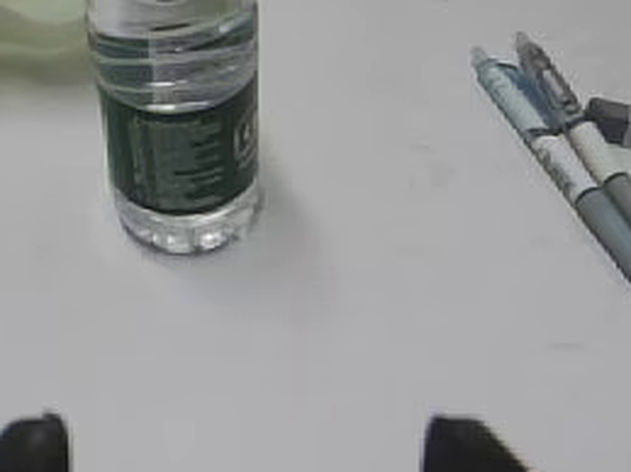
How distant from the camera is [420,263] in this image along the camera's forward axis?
45.7 centimetres

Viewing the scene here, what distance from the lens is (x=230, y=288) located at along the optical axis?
1.464 feet

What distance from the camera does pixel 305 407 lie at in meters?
0.414

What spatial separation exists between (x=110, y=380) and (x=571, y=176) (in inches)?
7.87

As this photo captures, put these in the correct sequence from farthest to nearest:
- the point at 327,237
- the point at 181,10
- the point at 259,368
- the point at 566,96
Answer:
the point at 566,96
the point at 327,237
the point at 259,368
the point at 181,10

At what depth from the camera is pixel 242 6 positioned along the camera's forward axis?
1.257 ft

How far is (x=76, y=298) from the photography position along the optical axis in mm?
441

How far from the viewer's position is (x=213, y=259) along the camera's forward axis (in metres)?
0.455

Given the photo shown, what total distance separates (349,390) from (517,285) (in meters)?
0.079

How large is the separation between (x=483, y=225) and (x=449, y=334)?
55 millimetres

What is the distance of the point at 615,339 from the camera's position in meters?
0.437

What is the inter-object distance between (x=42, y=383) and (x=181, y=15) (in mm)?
140

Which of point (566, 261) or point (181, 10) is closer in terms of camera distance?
point (181, 10)

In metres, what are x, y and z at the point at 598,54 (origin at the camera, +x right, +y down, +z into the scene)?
(0.123, -0.080, 0.536)

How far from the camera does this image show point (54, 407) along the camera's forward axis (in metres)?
0.410

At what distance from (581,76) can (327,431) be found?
21.1 cm

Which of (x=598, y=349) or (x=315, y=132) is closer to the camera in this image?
(x=598, y=349)

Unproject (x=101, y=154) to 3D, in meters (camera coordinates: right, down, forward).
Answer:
(-0.089, -0.034, 0.490)

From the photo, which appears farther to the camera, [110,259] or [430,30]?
[430,30]

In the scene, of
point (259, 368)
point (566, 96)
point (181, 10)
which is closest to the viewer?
point (181, 10)

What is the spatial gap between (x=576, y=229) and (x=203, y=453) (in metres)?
0.171

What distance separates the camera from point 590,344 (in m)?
0.436

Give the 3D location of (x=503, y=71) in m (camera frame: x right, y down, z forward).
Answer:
(0.080, -0.071, 0.523)
